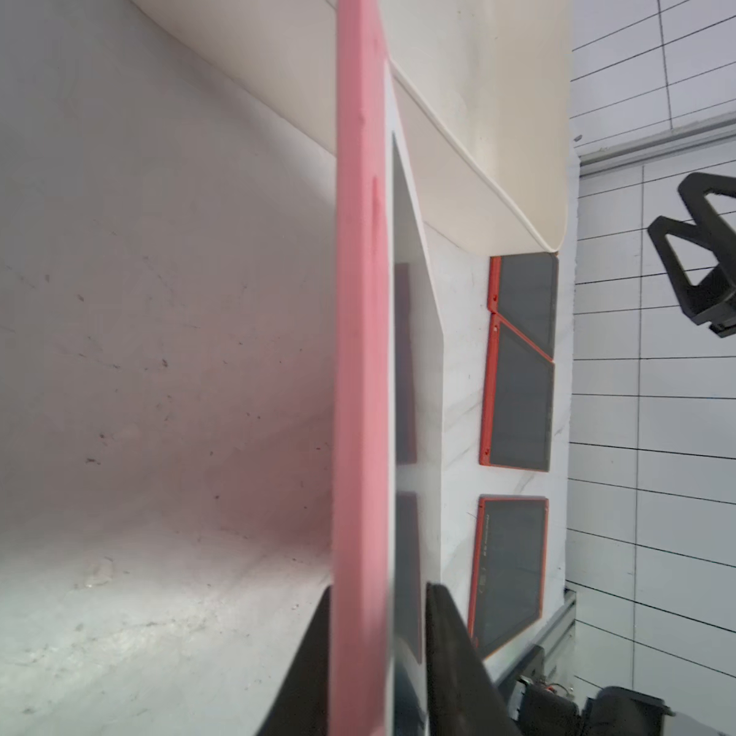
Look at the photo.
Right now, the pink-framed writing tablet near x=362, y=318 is 0.067 metres from the gripper tips.
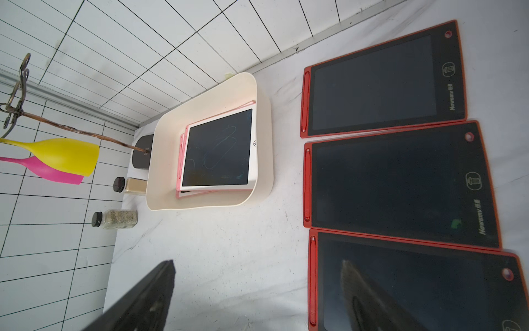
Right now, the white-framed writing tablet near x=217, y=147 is 0.400 metres from the gripper tips.
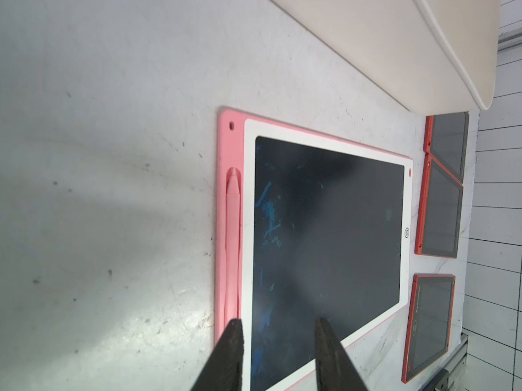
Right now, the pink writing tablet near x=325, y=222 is 0.122 metres from the gripper tips.
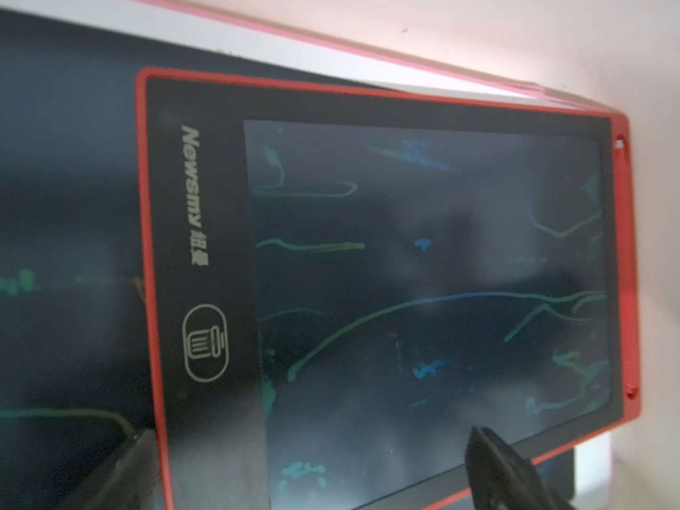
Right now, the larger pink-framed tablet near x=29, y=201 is 0.092 metres from the gripper tips.
